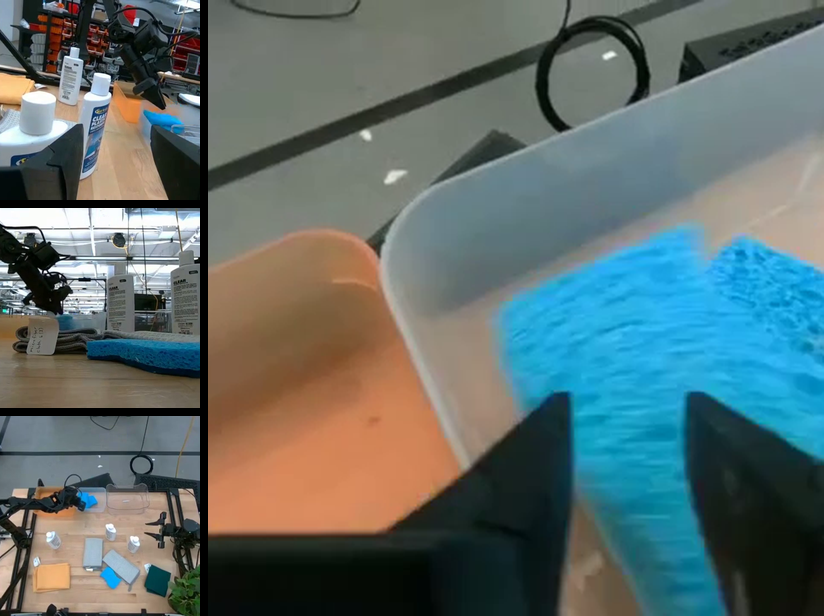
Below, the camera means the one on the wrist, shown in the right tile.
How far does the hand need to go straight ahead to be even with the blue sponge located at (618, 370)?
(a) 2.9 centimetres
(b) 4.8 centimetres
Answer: a
